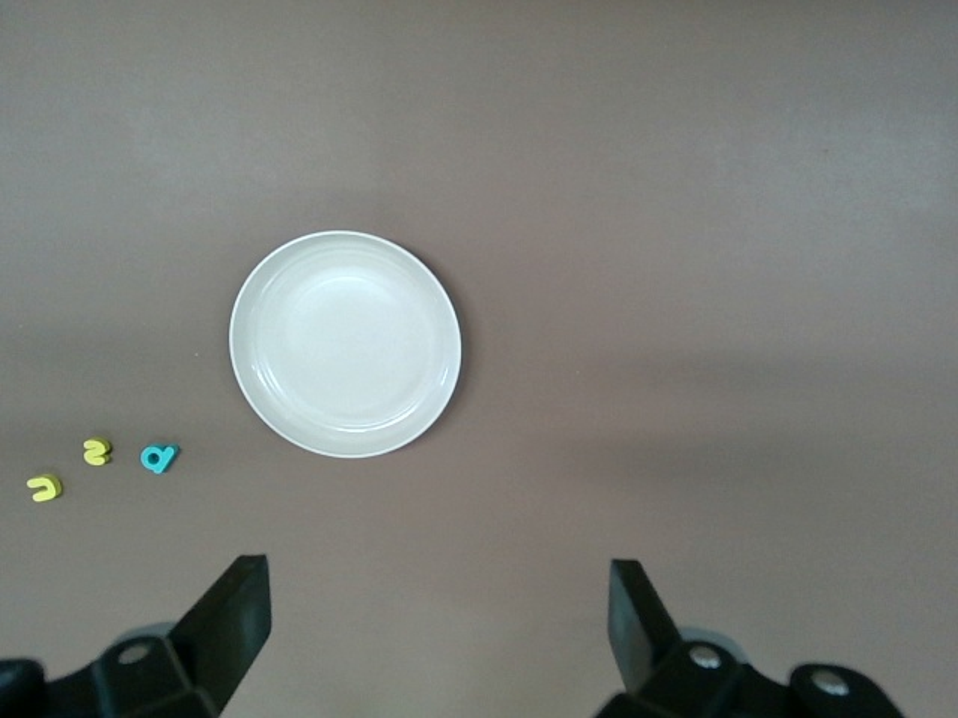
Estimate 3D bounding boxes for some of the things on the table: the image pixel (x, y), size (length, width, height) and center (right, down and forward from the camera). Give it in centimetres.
white plate: [346, 344], [19.4, 19.3, 2.0], [-11.5, -1.0, 51.0] cm

